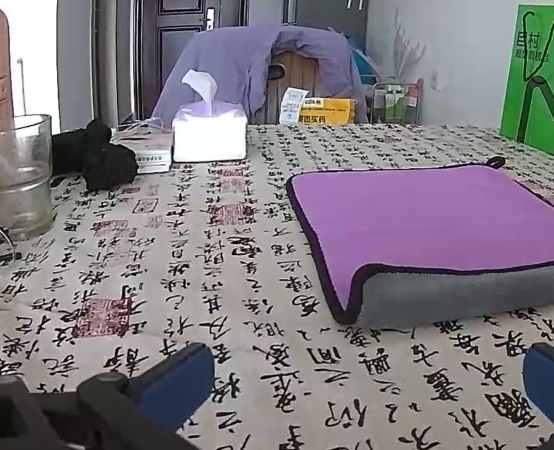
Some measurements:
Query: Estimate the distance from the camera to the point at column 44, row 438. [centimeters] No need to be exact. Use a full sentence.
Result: Seen from the camera, the point at column 44, row 438 lies at a depth of 7 centimetres.
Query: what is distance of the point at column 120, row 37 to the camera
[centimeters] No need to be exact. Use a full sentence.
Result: The estimated depth of the point at column 120, row 37 from the camera is 416 centimetres.
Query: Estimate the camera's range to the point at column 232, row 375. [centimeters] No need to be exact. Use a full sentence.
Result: In this image, the depth of the point at column 232, row 375 is roughly 26 centimetres.
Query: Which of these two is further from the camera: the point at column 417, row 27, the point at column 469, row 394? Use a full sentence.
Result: Seen from the camera, of the point at column 417, row 27 and the point at column 469, row 394 the further one is the point at column 417, row 27.
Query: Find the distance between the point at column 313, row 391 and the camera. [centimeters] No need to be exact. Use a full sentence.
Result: The scene depth at the point at column 313, row 391 is 25 centimetres.
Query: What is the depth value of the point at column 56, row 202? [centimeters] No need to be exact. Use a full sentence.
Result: Along the camera's viewing axis, the point at column 56, row 202 is 53 centimetres out.
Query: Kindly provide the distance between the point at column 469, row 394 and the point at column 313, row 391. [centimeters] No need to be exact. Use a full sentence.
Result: The segment joining the point at column 469, row 394 and the point at column 313, row 391 has a length of 9 centimetres.
